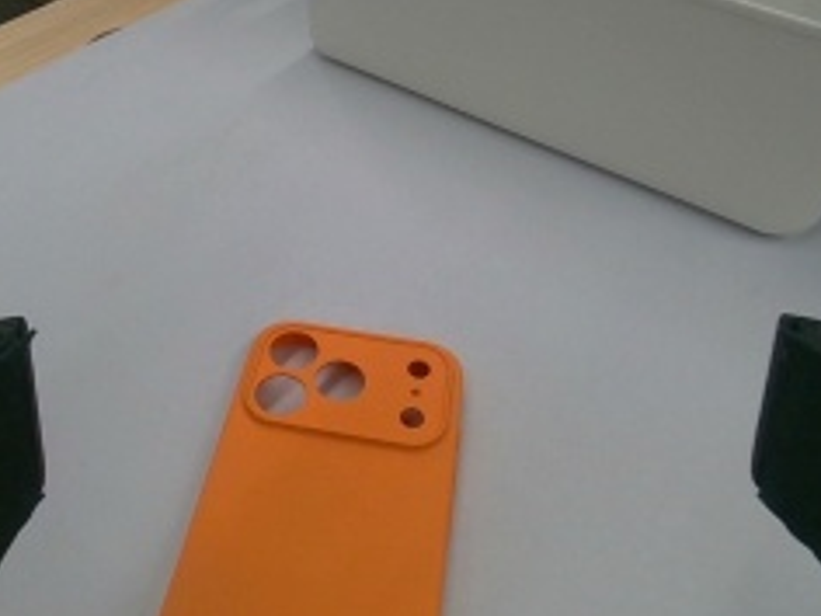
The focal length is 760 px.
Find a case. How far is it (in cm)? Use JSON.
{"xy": [318, 544], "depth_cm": 21.9}
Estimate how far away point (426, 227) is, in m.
0.33
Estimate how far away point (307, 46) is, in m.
0.43
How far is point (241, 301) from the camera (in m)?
0.30
